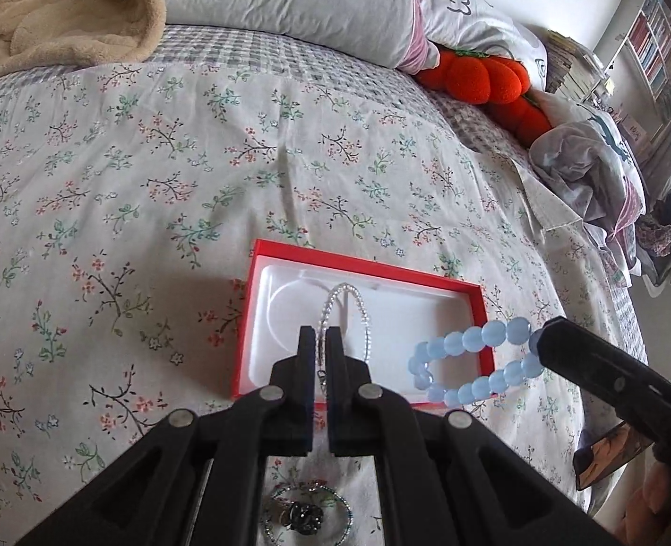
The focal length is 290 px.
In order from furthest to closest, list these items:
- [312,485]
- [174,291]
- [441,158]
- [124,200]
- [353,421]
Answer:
[441,158] > [124,200] > [174,291] > [312,485] > [353,421]

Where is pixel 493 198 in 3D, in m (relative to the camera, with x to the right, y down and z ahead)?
(0.273, -0.125, 0.435)

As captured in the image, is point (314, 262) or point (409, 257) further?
point (409, 257)

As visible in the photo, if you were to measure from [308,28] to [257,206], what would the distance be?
1.554 ft

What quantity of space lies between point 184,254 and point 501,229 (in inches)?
17.25

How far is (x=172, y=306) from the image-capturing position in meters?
0.18

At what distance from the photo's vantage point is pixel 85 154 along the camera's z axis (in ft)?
0.69

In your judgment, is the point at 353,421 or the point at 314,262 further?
the point at 314,262

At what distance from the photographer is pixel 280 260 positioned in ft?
0.59

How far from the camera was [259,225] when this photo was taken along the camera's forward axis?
0.23 m

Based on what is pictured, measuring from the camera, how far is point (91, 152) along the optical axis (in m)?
0.22

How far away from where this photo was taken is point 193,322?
18.1cm

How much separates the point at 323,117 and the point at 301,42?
349 millimetres

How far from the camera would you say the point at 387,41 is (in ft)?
1.49

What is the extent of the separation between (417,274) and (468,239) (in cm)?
17.8

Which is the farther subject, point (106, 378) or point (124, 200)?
point (124, 200)

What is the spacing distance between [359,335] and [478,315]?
102 mm

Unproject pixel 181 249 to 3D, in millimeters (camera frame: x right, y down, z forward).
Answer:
(-116, -17, 197)

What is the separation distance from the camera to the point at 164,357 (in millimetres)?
161

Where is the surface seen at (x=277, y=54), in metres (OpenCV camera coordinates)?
(-0.091, -0.361, 0.377)

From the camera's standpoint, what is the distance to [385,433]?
64mm

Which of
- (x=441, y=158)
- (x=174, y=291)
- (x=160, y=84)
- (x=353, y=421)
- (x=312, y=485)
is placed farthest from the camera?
(x=441, y=158)

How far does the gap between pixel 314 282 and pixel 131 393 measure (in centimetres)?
14.3
